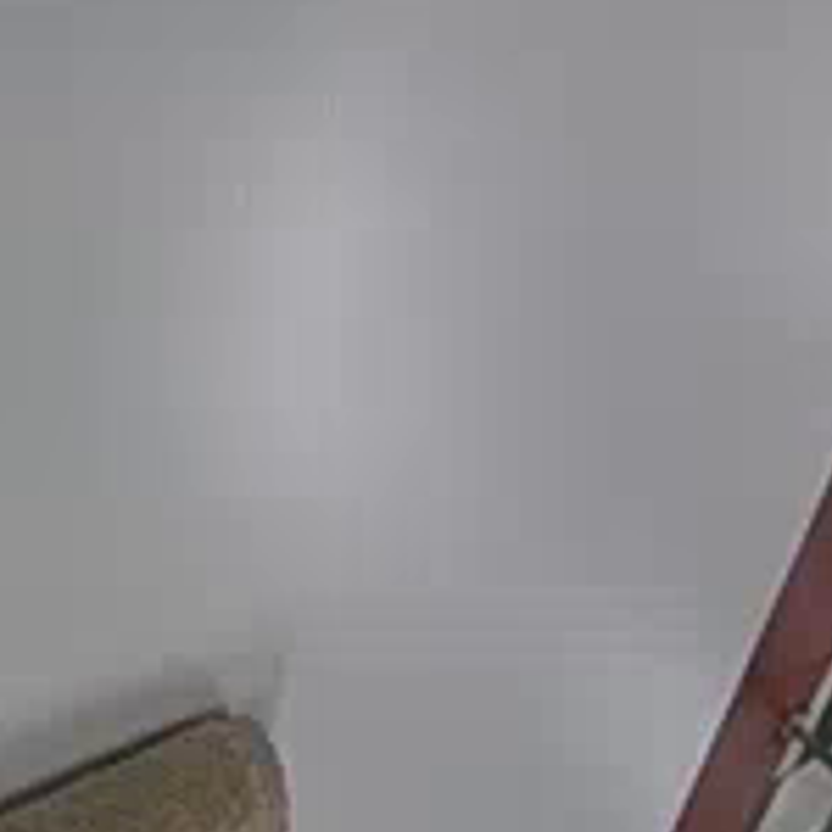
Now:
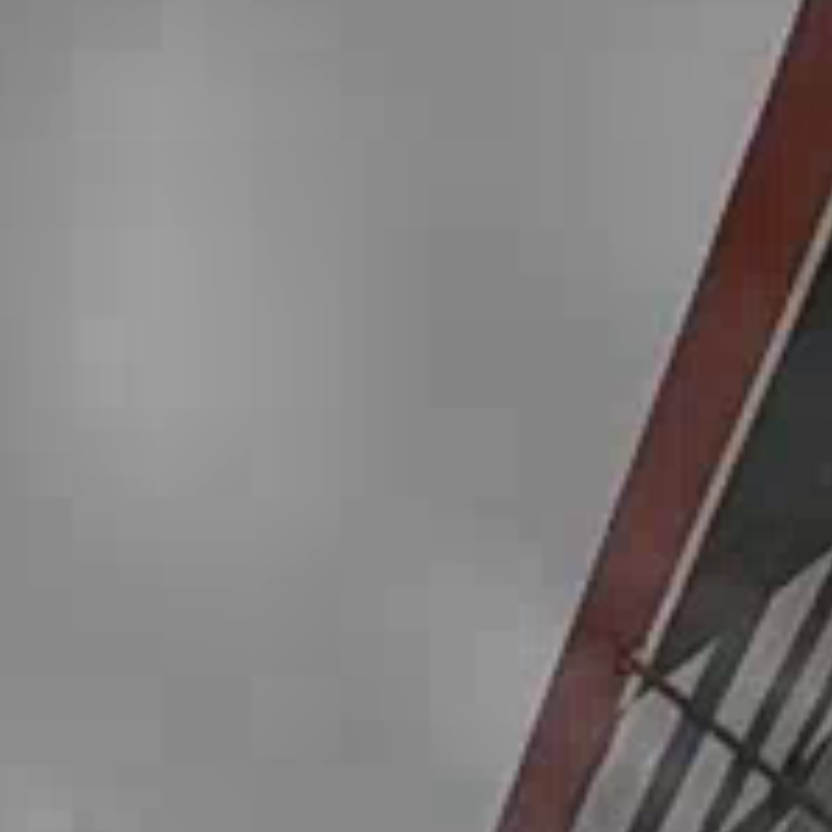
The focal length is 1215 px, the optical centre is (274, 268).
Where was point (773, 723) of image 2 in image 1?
out of view
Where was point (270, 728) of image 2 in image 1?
[381, 807]
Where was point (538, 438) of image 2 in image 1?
[699, 506]
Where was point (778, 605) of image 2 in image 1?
out of view
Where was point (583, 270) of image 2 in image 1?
[760, 322]
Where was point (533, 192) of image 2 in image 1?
[704, 232]
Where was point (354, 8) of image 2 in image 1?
[500, 15]
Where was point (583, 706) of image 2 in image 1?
[743, 767]
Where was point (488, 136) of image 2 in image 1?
[654, 167]
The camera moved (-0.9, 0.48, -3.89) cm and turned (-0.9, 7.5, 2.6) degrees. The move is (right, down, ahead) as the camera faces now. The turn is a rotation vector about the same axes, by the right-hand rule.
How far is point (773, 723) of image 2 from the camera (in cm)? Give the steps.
In image 1: out of view, so can't triangulate
Estimated depth ≈ 537.0 cm
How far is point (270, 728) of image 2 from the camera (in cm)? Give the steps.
In image 1: (381, 807)
Lens distortion: small
With the camera's turn undone = (381, 807) rotated by (0.9, -7.5, -2.6) degrees = (245, 780)
Disparity in y = 780 − 728 = 52 px
Pixels from centre = 780 − 268 = 512 px
Depth = (focal length × move down − pixels from centre × move ahead) / disparity = (1215 × 0.48 − 512 × (-3.89)) / 52 = (583.2 − (-1991.68)) / 52 = 2574.88 / 52 = 49.5 cm
